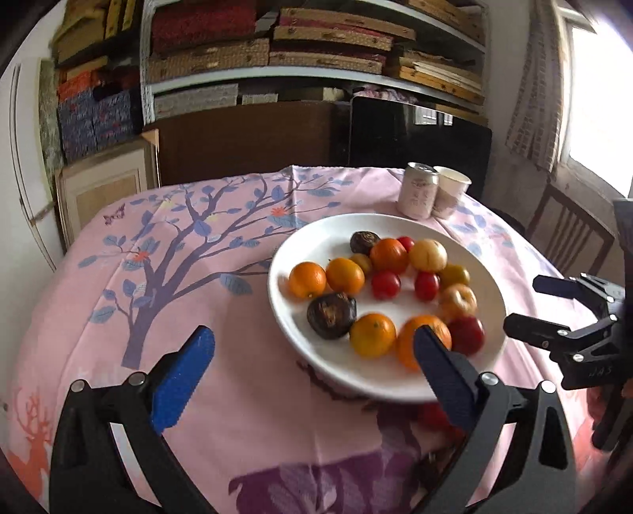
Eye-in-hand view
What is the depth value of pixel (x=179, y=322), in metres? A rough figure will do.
0.21
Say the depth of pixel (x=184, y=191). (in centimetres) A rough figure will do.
43
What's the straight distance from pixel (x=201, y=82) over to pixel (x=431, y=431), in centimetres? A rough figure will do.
121
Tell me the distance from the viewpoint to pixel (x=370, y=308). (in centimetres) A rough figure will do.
23
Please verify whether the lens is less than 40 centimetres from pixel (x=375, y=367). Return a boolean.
True
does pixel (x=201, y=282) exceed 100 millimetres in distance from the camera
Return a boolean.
True
